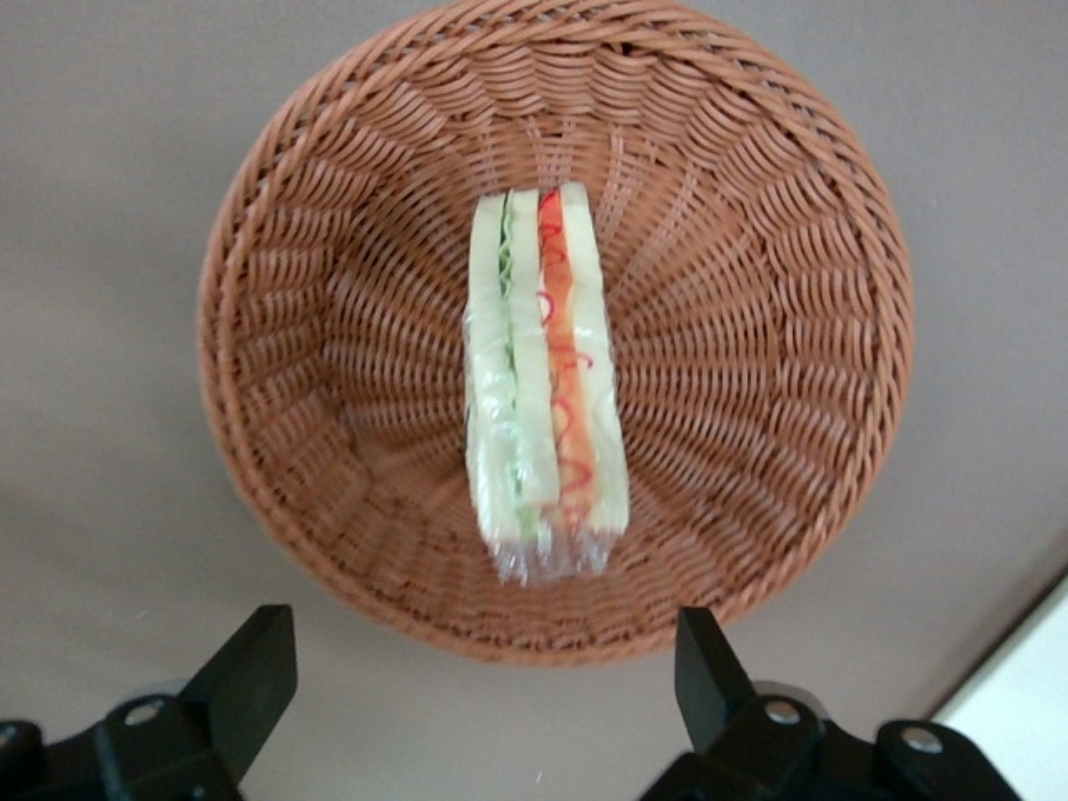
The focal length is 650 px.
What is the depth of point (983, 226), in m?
0.291
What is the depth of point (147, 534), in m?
0.368
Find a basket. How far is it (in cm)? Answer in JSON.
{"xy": [334, 249], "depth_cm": 29.2}
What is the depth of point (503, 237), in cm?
25.6
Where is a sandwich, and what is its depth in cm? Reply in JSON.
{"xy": [546, 387], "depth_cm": 22.1}
